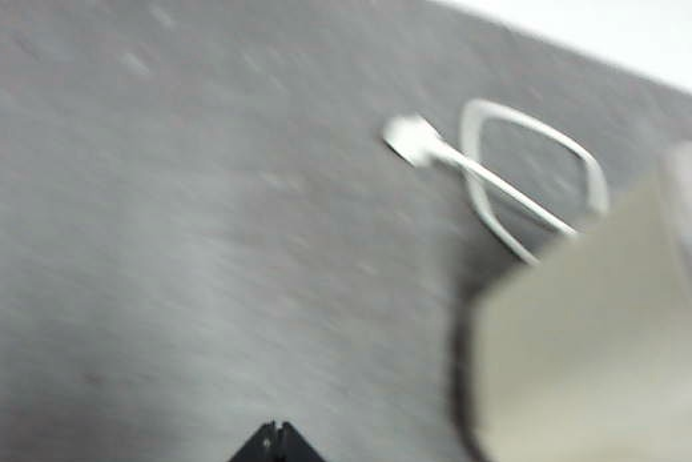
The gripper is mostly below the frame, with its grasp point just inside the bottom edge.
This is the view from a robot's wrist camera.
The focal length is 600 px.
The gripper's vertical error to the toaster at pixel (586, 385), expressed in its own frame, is 6.7 centimetres down.
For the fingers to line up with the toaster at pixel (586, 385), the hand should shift 15.7 centimetres right.
